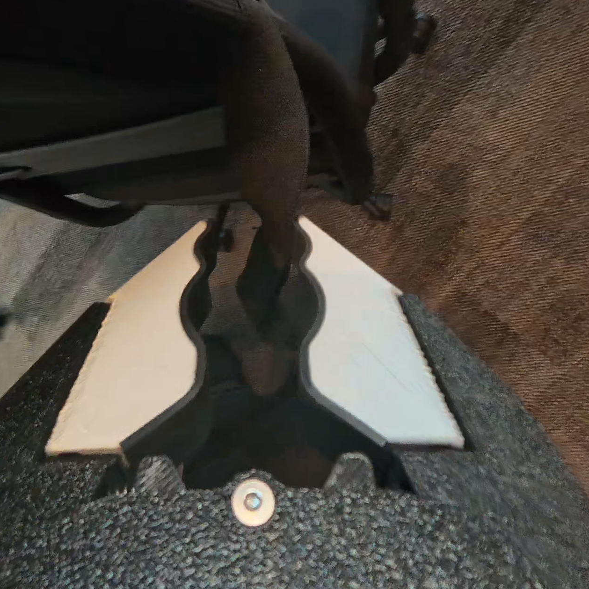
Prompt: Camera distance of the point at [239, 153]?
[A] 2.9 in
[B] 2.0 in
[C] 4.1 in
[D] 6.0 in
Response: D

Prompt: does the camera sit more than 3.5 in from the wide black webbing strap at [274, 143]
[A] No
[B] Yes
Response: B

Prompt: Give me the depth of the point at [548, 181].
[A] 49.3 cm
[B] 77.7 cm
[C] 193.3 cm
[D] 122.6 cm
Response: B

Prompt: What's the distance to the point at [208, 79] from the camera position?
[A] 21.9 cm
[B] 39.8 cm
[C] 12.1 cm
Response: A

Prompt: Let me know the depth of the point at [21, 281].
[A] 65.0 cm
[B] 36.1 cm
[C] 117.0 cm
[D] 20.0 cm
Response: C

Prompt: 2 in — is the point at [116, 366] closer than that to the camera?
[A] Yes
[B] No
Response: B

